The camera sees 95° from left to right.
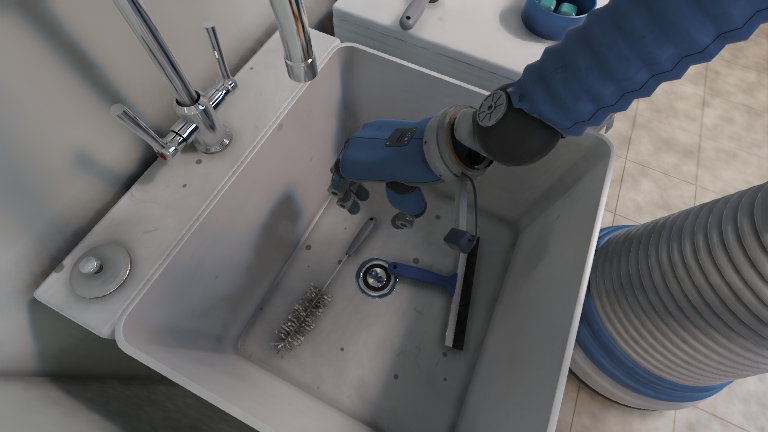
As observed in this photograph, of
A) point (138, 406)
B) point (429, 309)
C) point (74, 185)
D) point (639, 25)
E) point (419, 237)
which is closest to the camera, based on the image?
point (639, 25)

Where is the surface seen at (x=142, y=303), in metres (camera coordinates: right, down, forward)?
(-0.289, 0.105, 0.425)

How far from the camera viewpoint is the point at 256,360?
676 millimetres

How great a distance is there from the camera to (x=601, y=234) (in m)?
1.20

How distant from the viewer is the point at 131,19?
0.34 meters

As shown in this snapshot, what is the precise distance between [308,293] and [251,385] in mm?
251

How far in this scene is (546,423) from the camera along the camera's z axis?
15.00 inches

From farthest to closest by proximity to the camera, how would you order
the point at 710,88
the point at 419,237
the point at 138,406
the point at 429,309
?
the point at 710,88
the point at 419,237
the point at 429,309
the point at 138,406

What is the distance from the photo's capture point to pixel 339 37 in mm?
731

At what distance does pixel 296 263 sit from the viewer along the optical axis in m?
0.76

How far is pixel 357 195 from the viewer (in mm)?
628

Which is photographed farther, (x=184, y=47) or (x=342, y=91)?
(x=342, y=91)

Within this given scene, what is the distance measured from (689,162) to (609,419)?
1.20 meters

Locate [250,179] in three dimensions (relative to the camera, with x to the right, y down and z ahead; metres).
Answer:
(-0.199, -0.054, 0.528)

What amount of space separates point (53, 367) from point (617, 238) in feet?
4.29

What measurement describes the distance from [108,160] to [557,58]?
523mm

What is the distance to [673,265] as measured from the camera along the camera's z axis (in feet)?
2.69

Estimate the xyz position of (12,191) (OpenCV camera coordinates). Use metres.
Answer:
(-0.388, -0.026, 0.370)

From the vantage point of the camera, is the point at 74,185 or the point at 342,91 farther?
the point at 342,91

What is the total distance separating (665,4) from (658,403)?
1.24m

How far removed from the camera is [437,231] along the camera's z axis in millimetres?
808

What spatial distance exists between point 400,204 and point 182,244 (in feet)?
0.93

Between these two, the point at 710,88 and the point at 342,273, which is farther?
the point at 710,88
